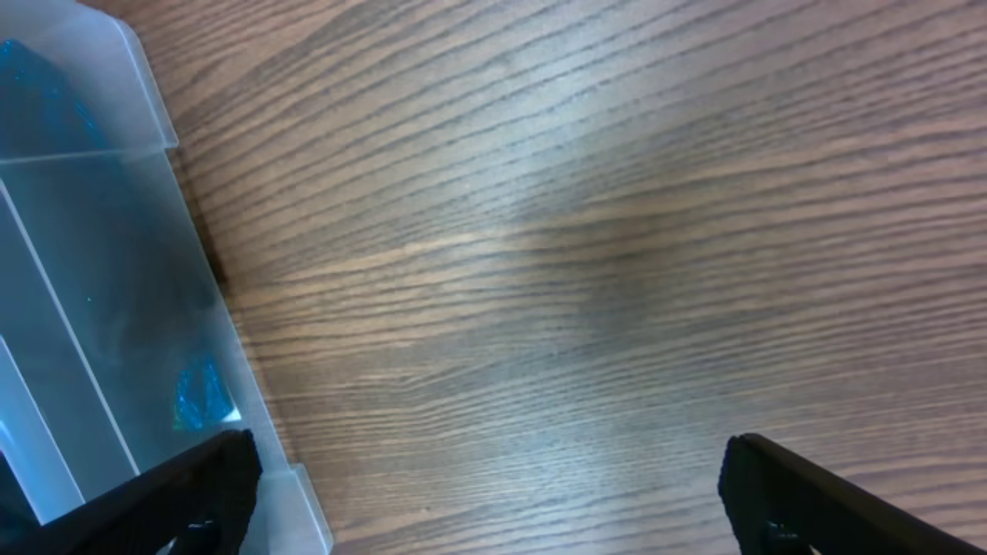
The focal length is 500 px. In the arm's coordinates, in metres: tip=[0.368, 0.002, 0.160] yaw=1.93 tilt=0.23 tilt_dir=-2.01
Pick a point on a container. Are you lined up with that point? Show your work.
Container: at (128, 383)
Spot straight below the gripper: (544, 258)
Offset right in the picture ≈ -0.189 m
Offset up in the picture ≈ -0.052 m
Picture right, in the arm's axes = (cos(yaw), sin(yaw)) = (cos(1.93), sin(1.93)) = (-0.352, 0.936)
Picture up, in the arm's axes = (-sin(yaw), cos(yaw)) = (-0.936, -0.352)
Move = offset right × picture right + offset up × picture up = -0.189 × (-0.352, 0.936) + (-0.052) × (-0.936, -0.352) = (0.115, -0.159) m
New position = tip + move = (0.368, 0.002) + (0.115, -0.159) = (0.483, -0.157) m
Distance to move = √(0.115² + (-0.159)²) = 0.196 m
Lined up (within 0.02 m)? 0.196 ≥ 0.02, so no
